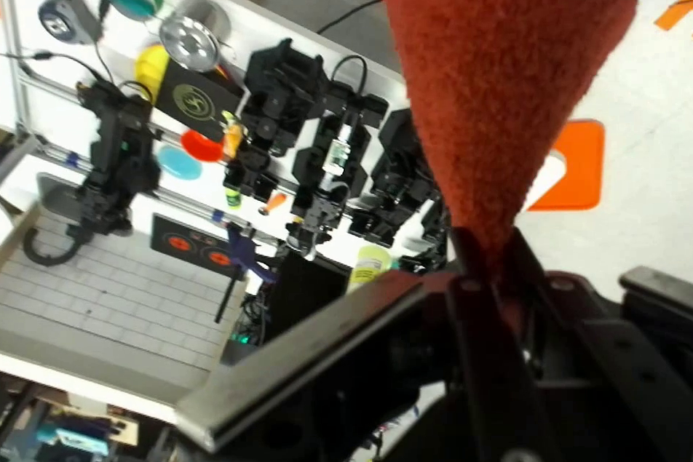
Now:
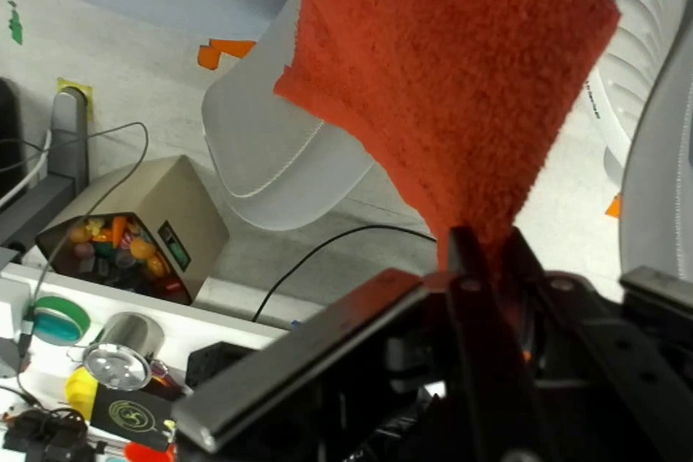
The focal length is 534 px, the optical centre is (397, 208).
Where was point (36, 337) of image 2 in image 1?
[113, 6]
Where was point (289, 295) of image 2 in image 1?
hidden
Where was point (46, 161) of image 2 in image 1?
out of view
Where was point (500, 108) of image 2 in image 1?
moved
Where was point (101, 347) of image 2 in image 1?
[178, 21]
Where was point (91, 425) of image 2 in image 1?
[155, 107]
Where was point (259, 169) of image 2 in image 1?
out of view
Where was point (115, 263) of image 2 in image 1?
out of view
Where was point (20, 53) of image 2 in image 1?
out of view
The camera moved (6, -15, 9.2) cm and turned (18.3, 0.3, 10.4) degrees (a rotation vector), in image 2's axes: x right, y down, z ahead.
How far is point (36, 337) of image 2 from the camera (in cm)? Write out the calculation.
In image 1: (113, 6)
Lens distortion: small
Corrected for the turn = (113, 6) rotated by (-18.3, -0.3, -10.4) degrees = (108, 235)
Shift in y = 235 − 337 = -102 px
Pixels from centre = 235 − 208 = 27 px
Depth = (focal length × move down − pixels from centre × move ahead) / shift = (534 × (-15) − 27 × 9.2) / (-102) = (-8010 − 248.4) / (-102) = -8258.4 / (-102) = 81.0 cm
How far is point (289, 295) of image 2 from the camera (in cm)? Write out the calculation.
In image 1: hidden, so can't triangulate
Depth by eye ≈ 166.3 cm
